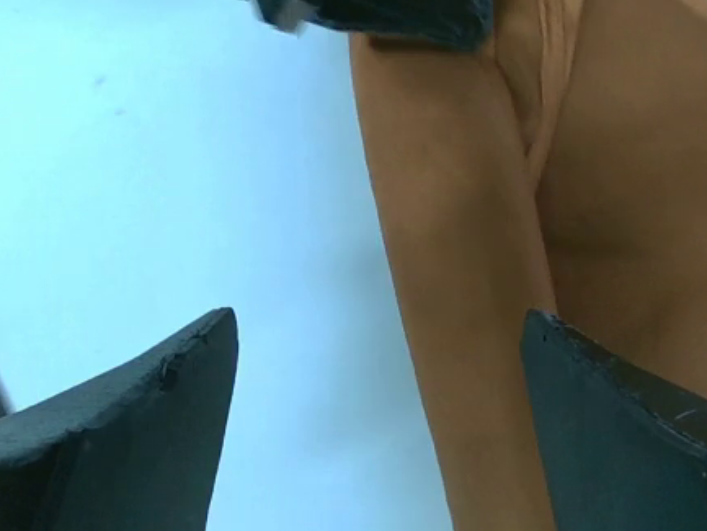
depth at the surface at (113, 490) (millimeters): 86
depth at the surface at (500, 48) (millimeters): 235
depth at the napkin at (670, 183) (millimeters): 227
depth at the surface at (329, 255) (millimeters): 258
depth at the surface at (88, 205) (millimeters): 271
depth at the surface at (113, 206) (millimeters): 269
